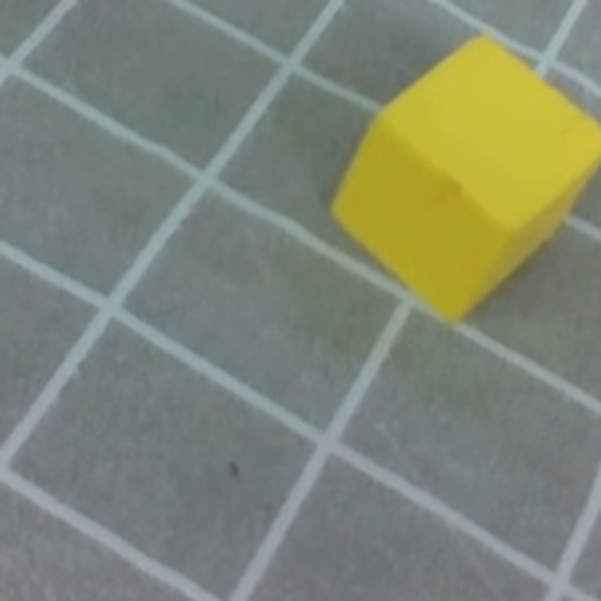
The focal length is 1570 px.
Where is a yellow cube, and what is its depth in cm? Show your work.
Position in the image: (480, 157)
Endpoints: (383, 264), (548, 84)
Apparent span = sqrt((548 - 383)^2 + (264 - 84)^2) = 244 px
Physical span: about 4.9 cm
Depth = focal length * physical span / apparent span = 1570 * 4.9 / 244 = 31.5 cm
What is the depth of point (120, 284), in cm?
30.8
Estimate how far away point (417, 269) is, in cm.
31.7
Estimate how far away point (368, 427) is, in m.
0.302
